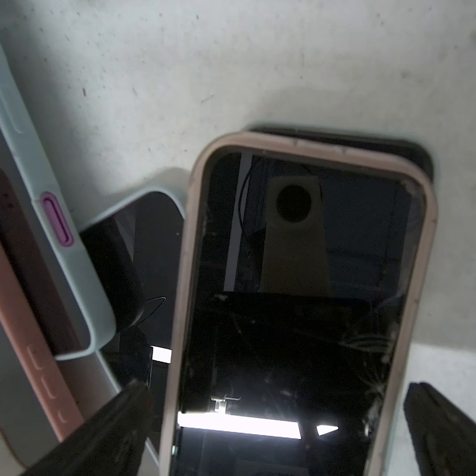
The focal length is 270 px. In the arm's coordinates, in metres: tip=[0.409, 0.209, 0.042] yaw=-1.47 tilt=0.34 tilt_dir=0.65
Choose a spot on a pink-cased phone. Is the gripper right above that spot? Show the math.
Pink-cased phone: pixel (25, 342)
Where the gripper would land: (280, 388)
Offset right in the image ≈ -0.111 m
Offset up in the image ≈ 0.004 m
Image right, in the arm's axes = (cos(yaw), sin(yaw)) = (cos(-1.47), sin(-1.47)) = (0.101, -0.995)
Image up, in the arm's axes = (-sin(yaw), cos(yaw)) = (0.995, 0.101)
Move = offset right × image right + offset up × image up = -0.111 × (0.101, -0.995) + 0.004 × (0.995, 0.101) = (-0.007, 0.111) m
New position = tip + move = (0.409, 0.209) + (-0.007, 0.111) = (0.402, 0.320) m
Length of the move = √((-0.007)² + 0.111²) = 0.111 m
Lined up (within 0.02 m)? 0.111 ≥ 0.02, so no
